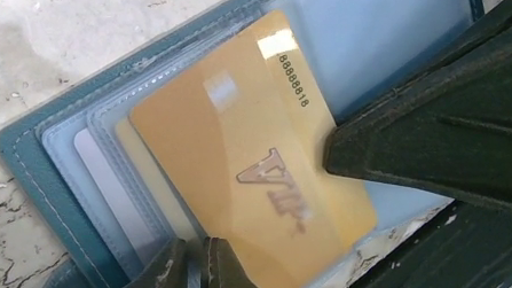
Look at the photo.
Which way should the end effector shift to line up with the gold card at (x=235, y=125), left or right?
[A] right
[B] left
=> A
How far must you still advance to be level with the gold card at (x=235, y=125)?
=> 0.027 meters.
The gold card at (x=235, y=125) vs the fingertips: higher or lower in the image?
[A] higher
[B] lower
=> A
